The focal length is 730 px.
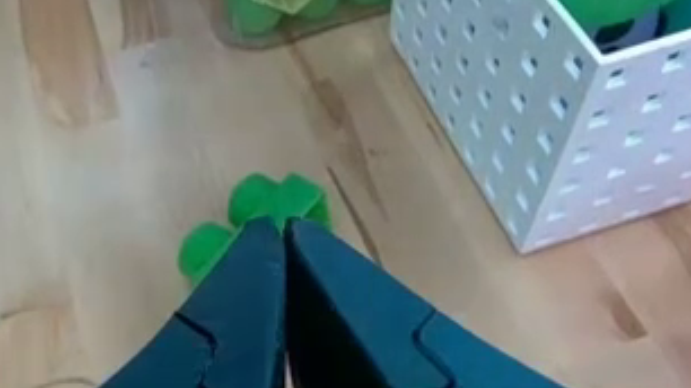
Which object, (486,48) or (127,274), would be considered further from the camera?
(127,274)

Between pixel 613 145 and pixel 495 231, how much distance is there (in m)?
0.08

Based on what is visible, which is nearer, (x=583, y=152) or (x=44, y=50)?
(x=583, y=152)

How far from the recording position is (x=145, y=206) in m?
0.35

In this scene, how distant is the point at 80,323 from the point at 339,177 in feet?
0.45

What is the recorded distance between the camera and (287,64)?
39.7 centimetres

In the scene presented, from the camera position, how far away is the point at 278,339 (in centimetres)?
7.3

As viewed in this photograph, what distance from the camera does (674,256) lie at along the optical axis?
1.112 feet

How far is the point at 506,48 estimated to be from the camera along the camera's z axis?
11.21 inches

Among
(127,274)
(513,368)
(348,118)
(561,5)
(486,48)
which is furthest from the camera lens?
(348,118)

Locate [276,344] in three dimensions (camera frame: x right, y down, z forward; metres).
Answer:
(-0.007, 0.014, 0.070)

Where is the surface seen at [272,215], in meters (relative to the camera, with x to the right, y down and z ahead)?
(-0.032, 0.009, 0.310)

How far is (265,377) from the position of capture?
0.06 metres

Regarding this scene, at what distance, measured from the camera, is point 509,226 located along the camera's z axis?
0.34 meters

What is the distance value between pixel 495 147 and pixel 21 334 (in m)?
0.22

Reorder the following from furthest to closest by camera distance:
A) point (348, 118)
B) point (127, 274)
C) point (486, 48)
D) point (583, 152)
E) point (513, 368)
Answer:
point (348, 118) → point (127, 274) → point (486, 48) → point (583, 152) → point (513, 368)

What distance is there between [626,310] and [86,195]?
24.4 centimetres

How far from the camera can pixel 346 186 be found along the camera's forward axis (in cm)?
35.4

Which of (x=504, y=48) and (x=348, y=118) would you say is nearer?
(x=504, y=48)

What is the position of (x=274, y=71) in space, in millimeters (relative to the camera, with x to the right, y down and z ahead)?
(-39, -67, 394)

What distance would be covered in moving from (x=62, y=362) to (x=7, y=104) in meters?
0.15

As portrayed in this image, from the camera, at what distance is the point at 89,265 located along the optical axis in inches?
12.89

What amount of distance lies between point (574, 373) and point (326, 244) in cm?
23.9
